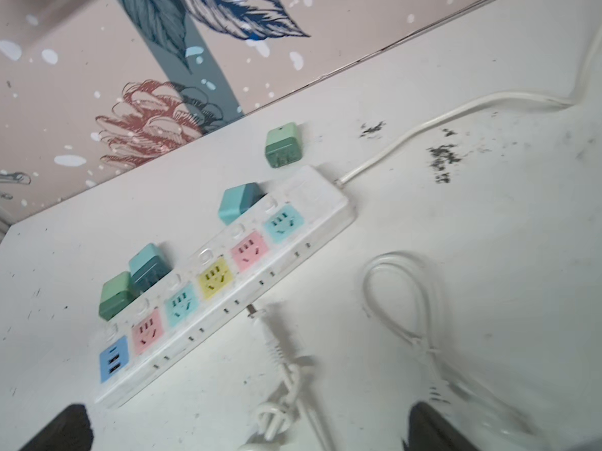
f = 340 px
Q1. With the point at (420, 333) as zero, what's the depth of the point at (336, 100) (inches)? A rough figure will do. Use a full sentence.
A1. With the point at (420, 333) set to zero depth, the point at (336, 100) sits at 8 in.

Q2. How far is the point at (420, 333) away from the point at (336, 100) (inches)? A rough figure will do. Use a full sentence.
A2. The straight-line distance between the point at (420, 333) and the point at (336, 100) is 12 in.

Q3. The point at (168, 36) vs the point at (88, 206): is the first one nearer the camera? Return a boolean.
A3. true

Q4. When you look at this photo, can you tell me which of the two, the point at (71, 398) or the point at (43, 12), is positioned farther away from the camera that took it? Use a full sentence.
A4. Between the point at (71, 398) and the point at (43, 12), the more distant from the lens is the point at (43, 12).

Q5. How distant is the point at (88, 206) from the point at (168, 36) (inches)? A rough figure will do. Use a full sentence.
A5. The Euclidean distance from the point at (168, 36) to the point at (88, 206) measures 13 in.

Q6. In this picture, how far from the camera is the point at (320, 83) (inches)? A rough figure will do. Use a full sentence.
A6. The distance between the lens and the point at (320, 83) is 20 in.

